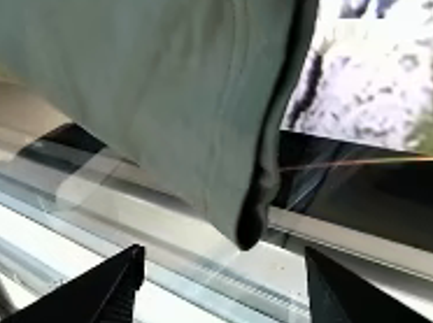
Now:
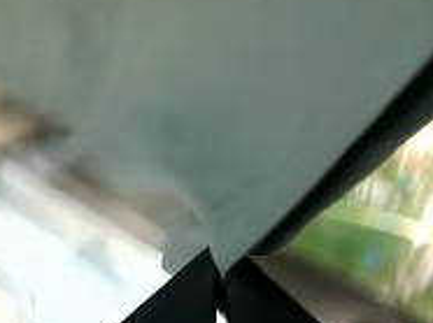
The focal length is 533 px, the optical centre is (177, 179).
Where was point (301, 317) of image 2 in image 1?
on the gripper
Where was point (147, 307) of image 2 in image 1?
on the gripper
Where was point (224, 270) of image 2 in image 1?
on the gripper
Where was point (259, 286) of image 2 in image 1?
on the gripper
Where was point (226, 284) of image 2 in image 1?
on the gripper
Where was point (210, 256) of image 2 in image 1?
on the gripper
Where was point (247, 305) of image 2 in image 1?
on the gripper
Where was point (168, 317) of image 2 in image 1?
on the gripper
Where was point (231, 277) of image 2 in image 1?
on the gripper
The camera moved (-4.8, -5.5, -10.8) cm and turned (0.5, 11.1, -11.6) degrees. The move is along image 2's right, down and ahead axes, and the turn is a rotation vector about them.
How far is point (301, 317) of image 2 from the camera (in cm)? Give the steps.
In image 1: it moves with the camera, so can't triangulate
Depth ≈ 11.5 cm
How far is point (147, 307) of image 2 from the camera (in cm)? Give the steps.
In image 1: it moves with the camera, so can't triangulate
Depth ≈ 11.8 cm
